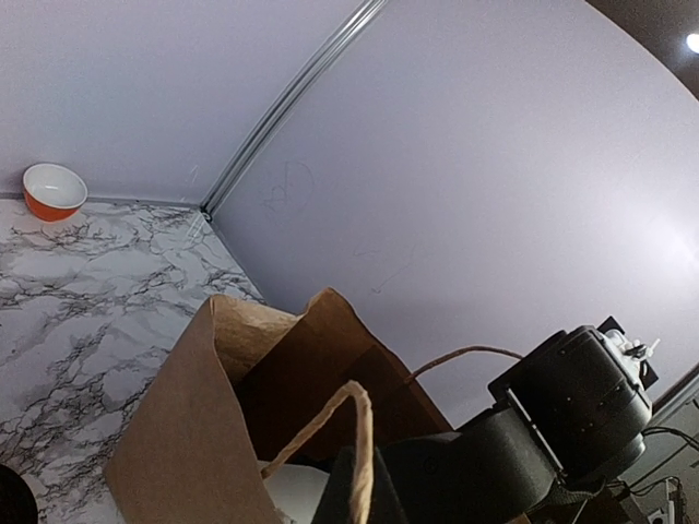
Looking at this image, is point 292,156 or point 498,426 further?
point 292,156

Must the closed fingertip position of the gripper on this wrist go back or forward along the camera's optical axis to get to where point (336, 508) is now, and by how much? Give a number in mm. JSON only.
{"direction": "back", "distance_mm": 29}

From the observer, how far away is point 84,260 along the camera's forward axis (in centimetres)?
47.0

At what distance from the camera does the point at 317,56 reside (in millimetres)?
734

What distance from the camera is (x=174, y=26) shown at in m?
0.458

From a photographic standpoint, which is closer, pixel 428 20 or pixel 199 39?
pixel 199 39

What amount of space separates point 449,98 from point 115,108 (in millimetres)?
616

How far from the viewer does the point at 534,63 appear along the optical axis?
0.582 metres

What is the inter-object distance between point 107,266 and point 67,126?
0.812 ft

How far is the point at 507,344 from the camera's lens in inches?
25.37

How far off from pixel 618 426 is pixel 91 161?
0.773m

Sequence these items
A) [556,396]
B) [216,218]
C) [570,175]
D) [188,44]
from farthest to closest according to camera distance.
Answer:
[216,218] > [570,175] > [188,44] > [556,396]

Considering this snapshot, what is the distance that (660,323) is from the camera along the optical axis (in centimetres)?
52.2

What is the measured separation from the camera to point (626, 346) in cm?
27.6

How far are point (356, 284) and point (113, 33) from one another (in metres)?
0.643

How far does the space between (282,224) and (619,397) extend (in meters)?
0.757

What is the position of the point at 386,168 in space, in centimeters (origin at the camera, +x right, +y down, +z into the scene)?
(6.0, -20.0, 71.8)

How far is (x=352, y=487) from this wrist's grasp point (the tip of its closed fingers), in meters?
0.023

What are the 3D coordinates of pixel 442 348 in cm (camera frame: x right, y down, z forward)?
(16.9, 15.5, 69.4)

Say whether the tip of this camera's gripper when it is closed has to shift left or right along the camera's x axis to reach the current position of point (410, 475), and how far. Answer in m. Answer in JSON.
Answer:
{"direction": "right", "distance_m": 0.019}

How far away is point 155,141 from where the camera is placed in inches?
24.36

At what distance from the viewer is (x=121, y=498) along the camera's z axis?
0.837ft

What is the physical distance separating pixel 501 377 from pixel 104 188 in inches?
29.07

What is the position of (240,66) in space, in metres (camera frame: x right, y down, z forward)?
(-0.226, -0.399, 0.627)

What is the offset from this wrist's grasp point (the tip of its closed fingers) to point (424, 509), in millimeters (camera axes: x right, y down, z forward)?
(23, 32, 17)

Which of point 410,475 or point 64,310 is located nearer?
point 410,475

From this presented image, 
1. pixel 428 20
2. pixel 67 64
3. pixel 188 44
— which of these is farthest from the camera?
pixel 428 20
